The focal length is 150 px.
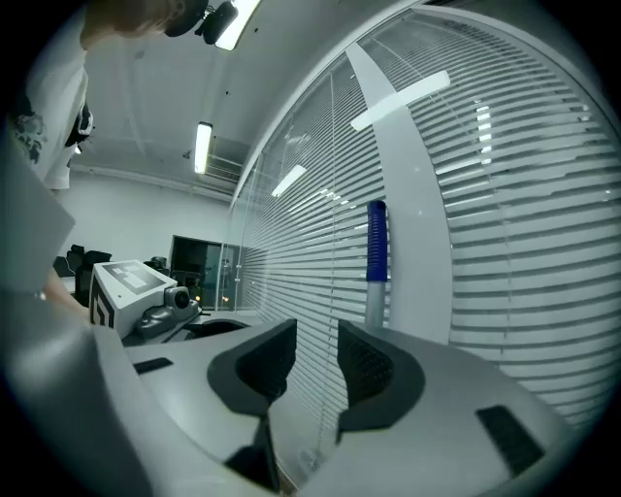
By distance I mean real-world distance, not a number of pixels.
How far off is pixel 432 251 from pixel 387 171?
175 mm

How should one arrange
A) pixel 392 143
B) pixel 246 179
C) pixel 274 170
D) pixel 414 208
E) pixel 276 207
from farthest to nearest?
pixel 246 179 > pixel 274 170 > pixel 276 207 > pixel 392 143 > pixel 414 208

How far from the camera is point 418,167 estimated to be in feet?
0.666

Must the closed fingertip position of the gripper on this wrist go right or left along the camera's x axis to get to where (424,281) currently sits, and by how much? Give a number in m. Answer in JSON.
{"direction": "right", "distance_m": 0.168}

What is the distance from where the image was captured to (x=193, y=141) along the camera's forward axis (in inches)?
88.19

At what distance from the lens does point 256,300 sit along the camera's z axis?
770 millimetres

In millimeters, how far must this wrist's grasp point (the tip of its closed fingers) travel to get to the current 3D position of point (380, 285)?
125

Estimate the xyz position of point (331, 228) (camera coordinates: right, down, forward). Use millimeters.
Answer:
(48, -39, 377)

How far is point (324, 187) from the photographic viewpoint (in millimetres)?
427

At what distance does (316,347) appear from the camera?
1.054 ft

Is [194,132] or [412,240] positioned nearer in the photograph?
[412,240]

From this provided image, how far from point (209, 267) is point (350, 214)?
4.249m

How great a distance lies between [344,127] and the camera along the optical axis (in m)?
0.391

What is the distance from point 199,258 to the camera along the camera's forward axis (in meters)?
3.236

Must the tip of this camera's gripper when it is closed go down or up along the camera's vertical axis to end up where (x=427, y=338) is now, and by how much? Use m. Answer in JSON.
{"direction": "down", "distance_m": 0.080}

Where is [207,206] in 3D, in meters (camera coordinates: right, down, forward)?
(-2.860, -1.002, 3.368)

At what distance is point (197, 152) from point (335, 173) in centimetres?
281.1

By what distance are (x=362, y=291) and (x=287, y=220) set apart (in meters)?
0.428

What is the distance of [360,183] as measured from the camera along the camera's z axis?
309mm

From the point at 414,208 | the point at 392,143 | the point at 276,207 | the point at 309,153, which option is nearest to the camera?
the point at 414,208

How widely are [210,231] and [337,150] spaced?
13.445 ft

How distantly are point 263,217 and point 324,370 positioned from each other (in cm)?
84.8

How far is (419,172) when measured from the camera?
20.1 centimetres

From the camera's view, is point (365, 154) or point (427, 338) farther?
point (365, 154)

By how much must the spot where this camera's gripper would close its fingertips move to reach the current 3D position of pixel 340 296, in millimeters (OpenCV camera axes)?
(68, 67, 205)

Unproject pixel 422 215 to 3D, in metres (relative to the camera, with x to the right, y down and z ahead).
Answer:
(0.171, -0.044, 0.193)
